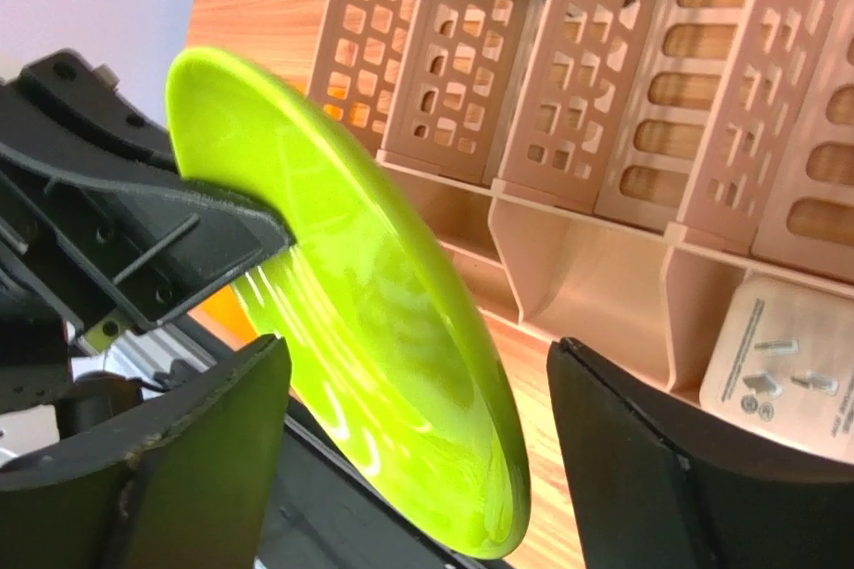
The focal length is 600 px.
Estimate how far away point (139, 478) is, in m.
0.07
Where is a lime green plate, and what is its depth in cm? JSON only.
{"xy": [262, 157], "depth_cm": 16.5}
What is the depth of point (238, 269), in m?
0.20
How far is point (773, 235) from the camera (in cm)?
25.7
